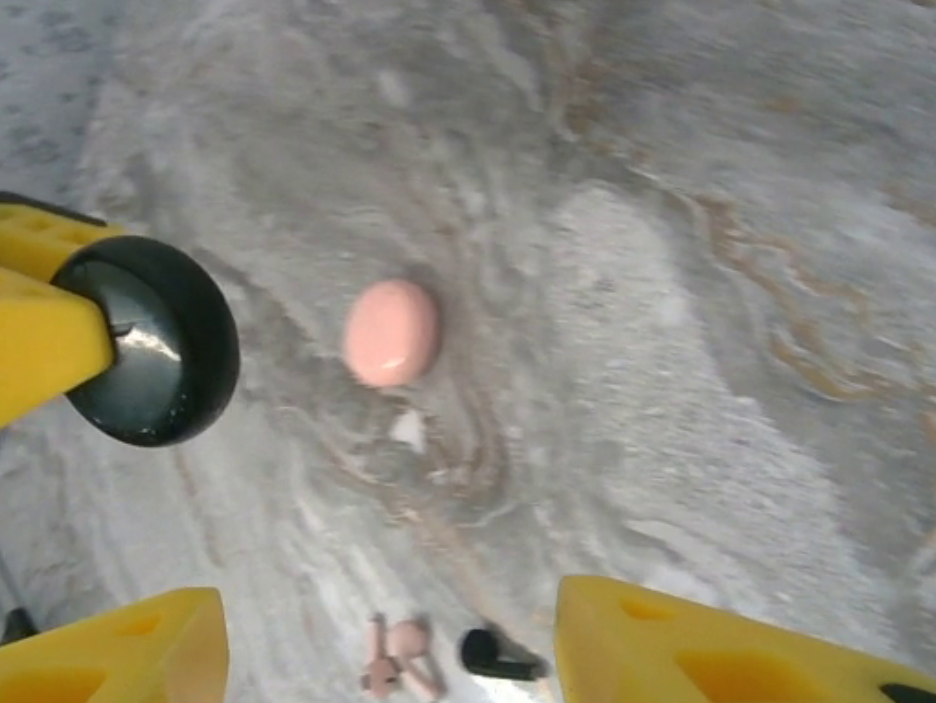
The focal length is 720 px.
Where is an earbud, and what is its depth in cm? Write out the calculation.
Position in the image: (482, 661)
Endpoints: (462, 639), (523, 680)
Span in pixels = √((523 − 462)² + (680 − 639)²) = 73 px
Physical span ≈ 2.7 cm
Depth = focal length × physical span ÷ span in pixels = 720 × 2.7 ÷ 73 = 26.6 cm
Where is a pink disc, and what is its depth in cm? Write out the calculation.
Position in the image: (388, 345)
Endpoints: (390, 280), (390, 385)
Span in pixels = 385 − 280 = 105 px
Physical span ≈ 4.7 cm
Depth = focal length × physical span ÷ span in pixels = 720 × 4.7 ÷ 105 = 32.2 cm
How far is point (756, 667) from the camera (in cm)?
7.1
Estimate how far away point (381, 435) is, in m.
0.338
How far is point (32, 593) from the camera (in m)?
0.610
